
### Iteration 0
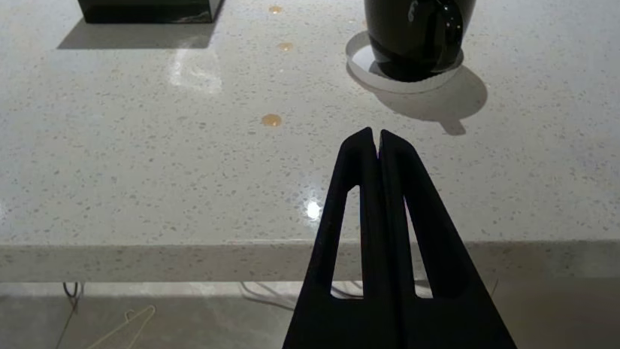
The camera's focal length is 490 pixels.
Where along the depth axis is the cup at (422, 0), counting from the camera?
The distance from the camera to the cup at (422, 0) is 345 millimetres.
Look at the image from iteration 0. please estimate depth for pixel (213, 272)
Looking through the camera, pixel (213, 272) is about 307 millimetres away.

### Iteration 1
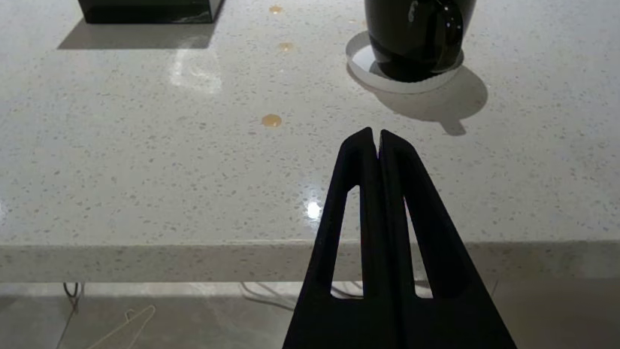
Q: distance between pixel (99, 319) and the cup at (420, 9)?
The estimated distance from the cup at (420, 9) to pixel (99, 319) is 1148 millimetres.
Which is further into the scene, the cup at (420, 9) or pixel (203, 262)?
Given the cup at (420, 9) and pixel (203, 262), the farther one from the lens is the cup at (420, 9).

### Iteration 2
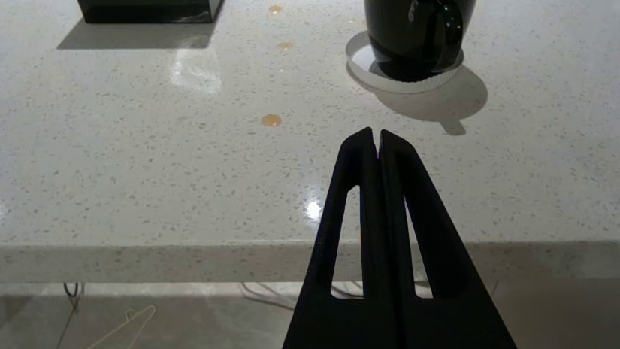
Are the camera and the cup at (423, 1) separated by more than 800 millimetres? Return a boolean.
false

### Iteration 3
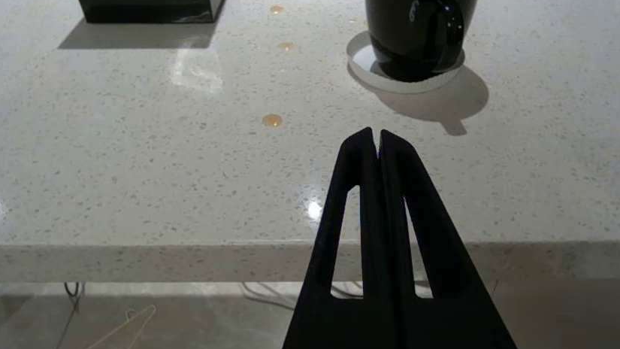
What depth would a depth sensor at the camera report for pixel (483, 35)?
The estimated depth of pixel (483, 35) from the camera is 470 millimetres.

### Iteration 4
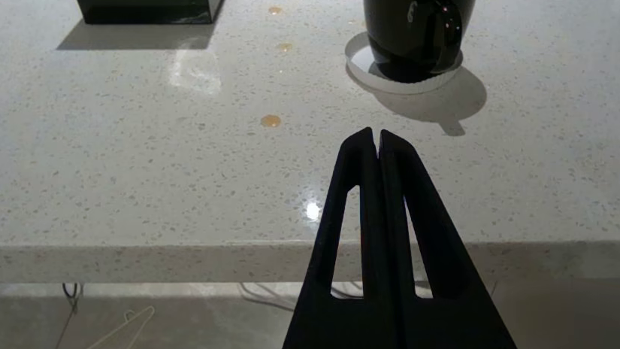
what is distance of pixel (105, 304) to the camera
Seen from the camera, pixel (105, 304) lies at a depth of 1242 millimetres.
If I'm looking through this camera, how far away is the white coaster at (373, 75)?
In camera coordinates, the white coaster at (373, 75) has a depth of 406 millimetres.
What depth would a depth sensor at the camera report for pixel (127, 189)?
The range from the camera to pixel (127, 189) is 330 millimetres.
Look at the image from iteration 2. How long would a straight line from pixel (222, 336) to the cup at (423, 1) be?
In the real scene, pixel (222, 336) and the cup at (423, 1) are separated by 1007 millimetres, point to point.
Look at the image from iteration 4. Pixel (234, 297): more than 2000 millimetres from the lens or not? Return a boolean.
false

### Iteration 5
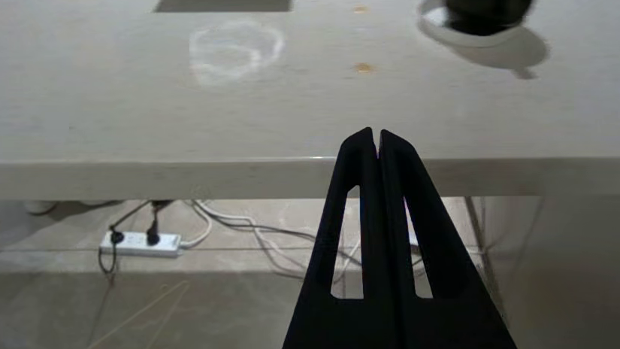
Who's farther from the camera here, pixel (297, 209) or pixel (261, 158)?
Measured from the camera, the farther of pixel (297, 209) and pixel (261, 158) is pixel (297, 209).
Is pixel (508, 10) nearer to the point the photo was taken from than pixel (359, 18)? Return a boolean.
true
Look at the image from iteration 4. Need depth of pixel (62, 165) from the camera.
Along the camera's viewing axis, pixel (62, 165) is 349 millimetres out.
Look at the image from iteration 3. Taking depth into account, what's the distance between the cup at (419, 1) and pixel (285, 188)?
Pixel (285, 188) lies at a distance from the cup at (419, 1) of about 164 millimetres.
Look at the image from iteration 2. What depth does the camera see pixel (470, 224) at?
Pixel (470, 224) is at a depth of 295 millimetres.
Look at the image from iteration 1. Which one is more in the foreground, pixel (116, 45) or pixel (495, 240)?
Between pixel (116, 45) and pixel (495, 240), the lens is nearest to pixel (495, 240).
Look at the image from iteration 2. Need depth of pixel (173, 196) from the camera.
The camera sees pixel (173, 196) at a depth of 322 millimetres.
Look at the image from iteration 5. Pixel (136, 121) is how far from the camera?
The distance between the lens and pixel (136, 121) is 381 millimetres.
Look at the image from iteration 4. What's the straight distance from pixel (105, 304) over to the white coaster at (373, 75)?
Measured in 3D, the distance from pixel (105, 304) to the white coaster at (373, 75) is 1086 millimetres.
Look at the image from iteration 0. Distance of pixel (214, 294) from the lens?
The estimated depth of pixel (214, 294) from the camera is 1248 millimetres.
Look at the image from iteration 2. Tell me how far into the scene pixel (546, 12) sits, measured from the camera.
The camera depth at pixel (546, 12) is 503 millimetres.
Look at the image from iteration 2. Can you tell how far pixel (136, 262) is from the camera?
The estimated depth of pixel (136, 262) from the camera is 302 millimetres.
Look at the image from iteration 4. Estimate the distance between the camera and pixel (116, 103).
Seen from the camera, pixel (116, 103) lies at a depth of 403 millimetres.
